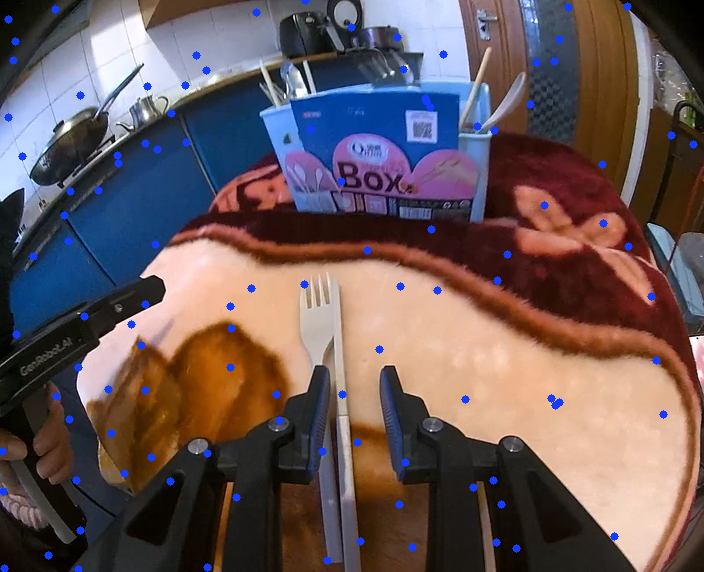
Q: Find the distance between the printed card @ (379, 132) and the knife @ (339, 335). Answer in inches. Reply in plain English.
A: The printed card @ (379, 132) and the knife @ (339, 335) sit about 5.4 inches from each other.
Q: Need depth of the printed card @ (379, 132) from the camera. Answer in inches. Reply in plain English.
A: Relative to the camera, the printed card @ (379, 132) sits at a depth of 6.1 inches.
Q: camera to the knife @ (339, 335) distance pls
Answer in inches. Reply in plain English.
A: From the viewpoint of this photo, the knife @ (339, 335) is 5.8 inches away.
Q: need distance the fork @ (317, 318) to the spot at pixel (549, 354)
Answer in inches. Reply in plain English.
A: distance from the fork @ (317, 318) to the spot at pixel (549, 354) is roughly 5.4 inches
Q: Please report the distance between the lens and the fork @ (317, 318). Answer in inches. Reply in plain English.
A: The camera's distance to the fork @ (317, 318) comes out to 6.3 inches.
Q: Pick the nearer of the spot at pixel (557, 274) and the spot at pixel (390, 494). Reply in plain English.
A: Between the spot at pixel (390, 494) and the spot at pixel (557, 274), the nearer to the camera turns out to be the spot at pixel (390, 494).
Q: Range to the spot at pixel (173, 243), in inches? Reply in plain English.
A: The spot at pixel (173, 243) lies at roughly 11.5 inches from the camera.
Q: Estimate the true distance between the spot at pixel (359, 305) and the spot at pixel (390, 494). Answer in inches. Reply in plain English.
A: From the spot at pixel (359, 305) to the spot at pixel (390, 494) it is 4.2 inches.
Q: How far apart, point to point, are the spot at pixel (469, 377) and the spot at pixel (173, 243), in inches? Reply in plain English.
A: The spot at pixel (469, 377) and the spot at pixel (173, 243) sit about 14.2 inches from each other.
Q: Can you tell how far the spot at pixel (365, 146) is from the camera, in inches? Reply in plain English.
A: From the viewpoint of this photo, the spot at pixel (365, 146) is 6.6 inches away.
